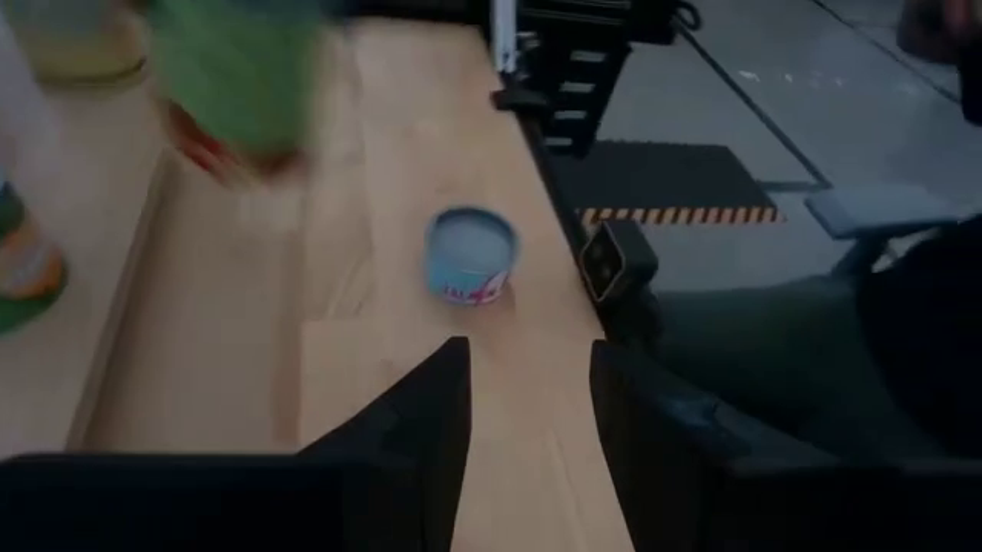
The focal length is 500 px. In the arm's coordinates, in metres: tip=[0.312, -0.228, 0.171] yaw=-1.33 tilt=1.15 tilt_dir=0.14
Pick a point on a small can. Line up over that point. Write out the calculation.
Small can: pixel (471, 238)
Where the gripper would land: below the image
Gap right in the image ~ 0.002 m
Gap up in the image ~ 0.199 m
Image right, in the arm's axes = (cos(yaw), sin(yaw)) = (cos(-1.33), sin(-1.33)) = (0.238, -0.971)
Image up, in the arm's axes = (-sin(yaw), cos(yaw)) = (0.971, 0.238)
Move = gap right * image right + gap up * image up = 0.002 * (0.238, -0.971) + 0.199 * (0.971, 0.238) = (0.194, 0.045) m
New position = tip + move = (0.312, -0.228) + (0.194, 0.045) = (0.506, -0.183) m
Length of the move = sqrt(0.194**2 + 0.045**2) = 0.199 m
Lined up before moving (within 0.02 m)? 0.199 >= 0.02, so no
